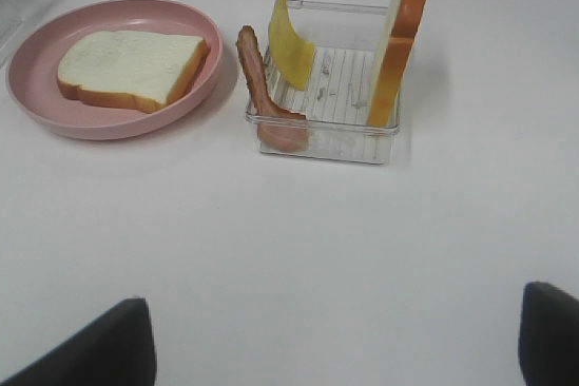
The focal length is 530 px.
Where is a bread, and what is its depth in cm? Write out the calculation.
Position in the image: (126, 69)
Endpoints: (59, 63), (193, 76)
Span in the image = √((193 − 59)² + (76 − 63)²) = 135 px
Physical span ≈ 13.0 cm
Depth = focal length × physical span ÷ span in the image = 530 × 13.0 ÷ 135 = 51.0 cm
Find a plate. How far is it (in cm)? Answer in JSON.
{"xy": [32, 66], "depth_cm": 53.4}
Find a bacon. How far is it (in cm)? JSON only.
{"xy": [288, 139], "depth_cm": 46.5}
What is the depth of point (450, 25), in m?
0.620
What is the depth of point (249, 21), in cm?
61.9
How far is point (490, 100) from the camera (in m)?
0.536
